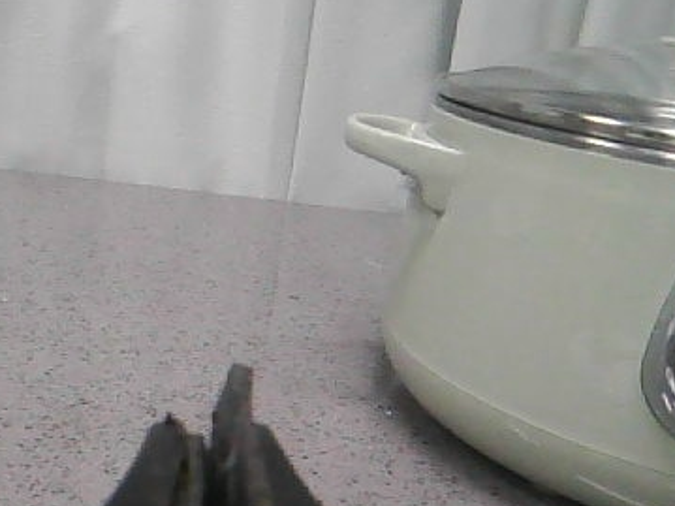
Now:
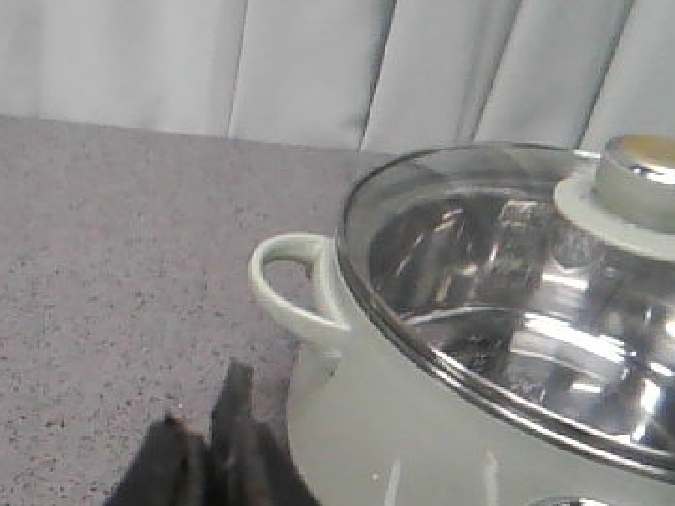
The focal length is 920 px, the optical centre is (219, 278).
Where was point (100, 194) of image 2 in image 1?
[164, 223]
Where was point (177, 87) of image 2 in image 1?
[238, 149]
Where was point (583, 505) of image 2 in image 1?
out of view
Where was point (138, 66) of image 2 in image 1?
[200, 128]
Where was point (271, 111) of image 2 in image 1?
[330, 173]
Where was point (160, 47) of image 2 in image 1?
[222, 109]
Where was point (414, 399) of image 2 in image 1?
[544, 181]
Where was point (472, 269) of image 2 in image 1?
hidden
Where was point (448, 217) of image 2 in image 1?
hidden
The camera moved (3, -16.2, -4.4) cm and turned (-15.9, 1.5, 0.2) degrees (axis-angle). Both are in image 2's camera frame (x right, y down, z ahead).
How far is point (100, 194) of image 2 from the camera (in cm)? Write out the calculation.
Match in image 1: (164, 223)
Lens distortion: small
With the camera's turn undone = (164, 223) rotated by (15.9, -1.5, -0.2) degrees = (135, -45)
Parallax in y = -45 - 194 = -239 px
Pixels from centre = -45 - 278 = -323 px
Depth = (focal length × move down - pixels from centre × move ahead) / parallax = (920 × (-16.2) - (-323) × (-4.4)) / (-239) = (-14904 - 1421.2) / (-239) = -16325.2 / (-239) = 68.3 cm
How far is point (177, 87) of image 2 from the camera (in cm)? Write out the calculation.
Match in image 1: (238, 149)
Lens distortion: small
With the camera's turn undone = (238, 149) rotated by (15.9, -1.5, -0.2) degrees = (213, -129)
Parallax in y = -129 - 87 = -216 px
Pixels from centre = -129 - 278 = -407 px
Depth = (focal length × move down - pixels from centre × move ahead) / parallax = (920 × (-16.2) - (-407) × (-4.4)) / (-216) = (-14904 - 1790.8) / (-216) = -16694.8 / (-216) = 77.3 cm
